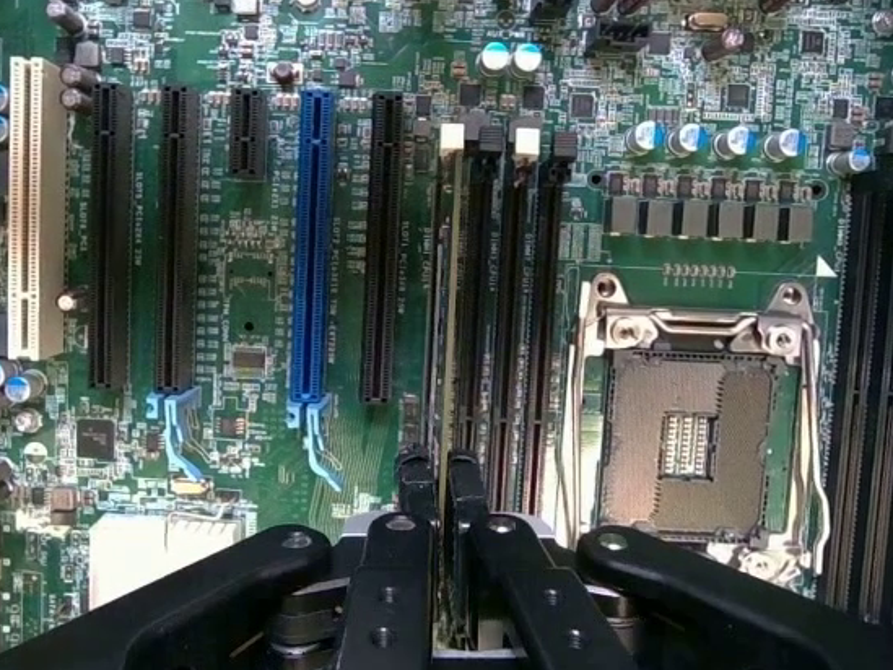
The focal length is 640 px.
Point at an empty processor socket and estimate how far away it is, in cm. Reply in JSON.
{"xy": [688, 443], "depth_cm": 19.3}
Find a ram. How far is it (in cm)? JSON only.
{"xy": [444, 319], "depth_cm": 19.1}
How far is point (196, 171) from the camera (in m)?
0.189
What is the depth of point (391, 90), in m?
0.190
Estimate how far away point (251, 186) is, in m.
0.193
